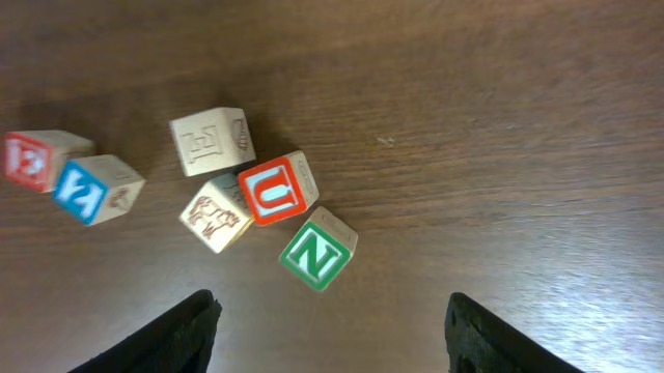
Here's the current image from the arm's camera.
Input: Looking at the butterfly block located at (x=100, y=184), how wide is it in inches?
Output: Roughly 1.8 in.
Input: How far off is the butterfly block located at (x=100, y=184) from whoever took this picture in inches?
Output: Close to 7.5 in.
